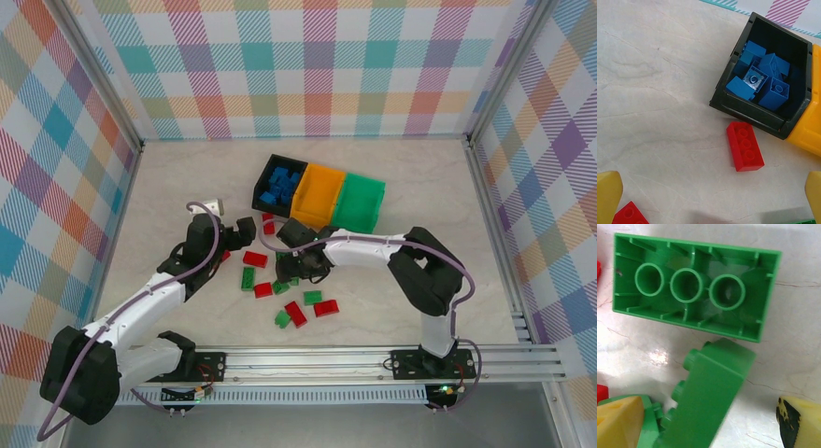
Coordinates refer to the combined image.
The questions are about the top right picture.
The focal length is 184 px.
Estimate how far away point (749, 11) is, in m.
0.48
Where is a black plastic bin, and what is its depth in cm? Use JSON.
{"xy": [752, 116], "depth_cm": 25.4}
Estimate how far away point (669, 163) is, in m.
0.23
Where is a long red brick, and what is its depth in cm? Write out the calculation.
Location: (744, 146)
Edges: (735, 121), (751, 170)
Size in pixels = sqrt((751 - 735)^2 + (170 - 121)^2) = 52 px
Physical size ≈ 6.7 cm
Distance from the camera = focal length * physical size / size in pixels = 184 * 6.7 / 52 = 23.7 cm
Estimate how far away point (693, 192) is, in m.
0.22
